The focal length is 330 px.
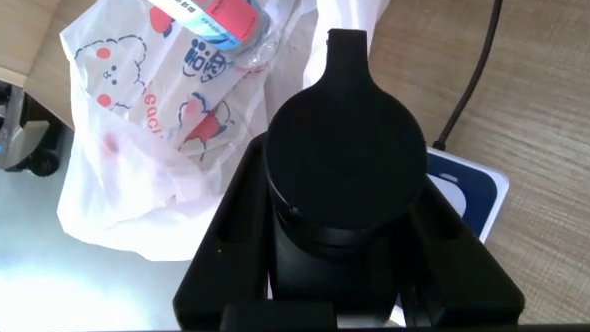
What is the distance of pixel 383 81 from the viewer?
0.840ft

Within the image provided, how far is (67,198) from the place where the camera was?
0.925 ft

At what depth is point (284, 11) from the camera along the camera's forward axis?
0.329 metres

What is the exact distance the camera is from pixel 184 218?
0.783 ft

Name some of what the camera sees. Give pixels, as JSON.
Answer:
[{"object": "cable", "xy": [476, 71]}]
